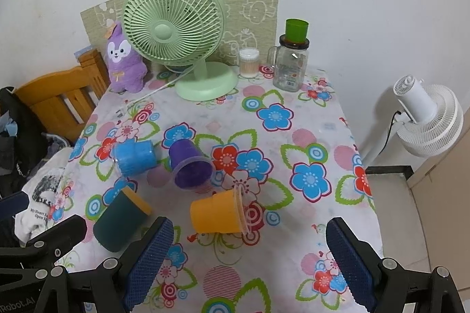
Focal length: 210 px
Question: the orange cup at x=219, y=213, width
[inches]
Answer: ~2.2 inches

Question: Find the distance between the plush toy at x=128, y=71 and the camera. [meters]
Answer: ~0.485 meters

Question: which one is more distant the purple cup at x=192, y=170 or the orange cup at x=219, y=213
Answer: the purple cup

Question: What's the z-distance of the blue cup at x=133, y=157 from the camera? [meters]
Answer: ~0.348 meters

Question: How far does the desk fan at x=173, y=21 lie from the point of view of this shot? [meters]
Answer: ~0.297 meters

